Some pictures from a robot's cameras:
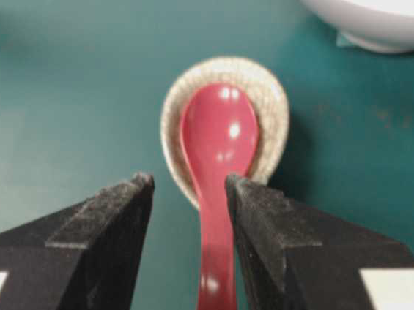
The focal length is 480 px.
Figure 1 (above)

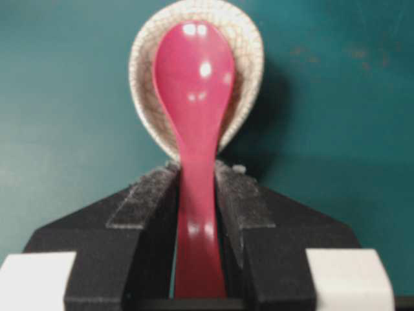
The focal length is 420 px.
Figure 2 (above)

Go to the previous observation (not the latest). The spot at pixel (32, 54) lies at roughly 0.311 metres from the camera.
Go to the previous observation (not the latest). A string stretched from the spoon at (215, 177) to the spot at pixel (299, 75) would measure 0.091 metres.
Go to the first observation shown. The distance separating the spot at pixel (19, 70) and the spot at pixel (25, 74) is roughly 0.006 metres.
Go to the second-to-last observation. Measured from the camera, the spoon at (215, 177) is 0.236 metres away.
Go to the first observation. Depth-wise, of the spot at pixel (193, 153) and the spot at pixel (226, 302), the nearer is the spot at pixel (226, 302).
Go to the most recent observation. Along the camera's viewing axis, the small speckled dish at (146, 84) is 0.208 metres out.
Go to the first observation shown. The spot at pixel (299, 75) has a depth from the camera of 0.285 metres.
